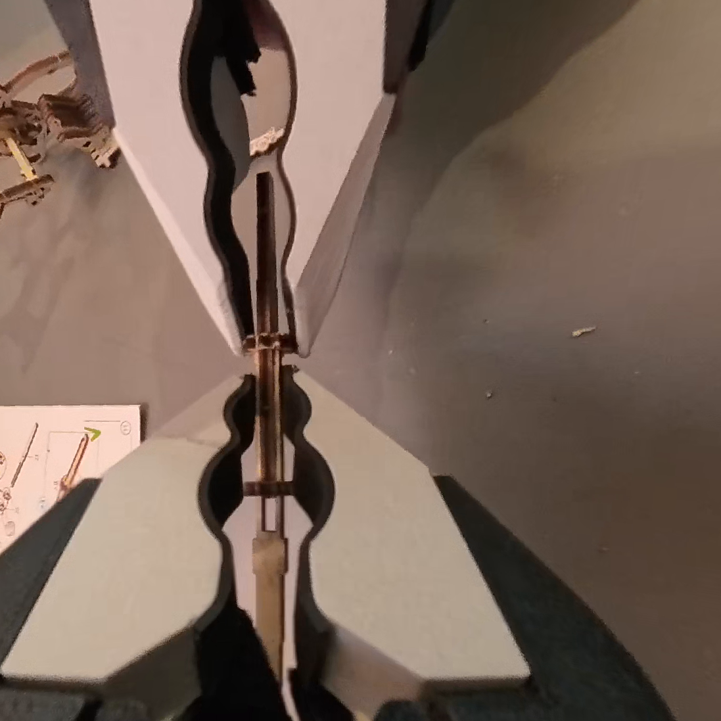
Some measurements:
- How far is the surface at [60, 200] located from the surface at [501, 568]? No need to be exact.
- I get 28 centimeters.
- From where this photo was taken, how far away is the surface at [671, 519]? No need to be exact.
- The depth is 16 centimeters.
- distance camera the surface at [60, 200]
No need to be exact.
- The surface at [60, 200] sits about 26 centimeters away.
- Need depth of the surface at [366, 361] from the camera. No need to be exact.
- 20 centimeters from the camera.
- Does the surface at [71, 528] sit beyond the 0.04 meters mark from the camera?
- Yes
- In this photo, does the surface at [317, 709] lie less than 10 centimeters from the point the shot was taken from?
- No
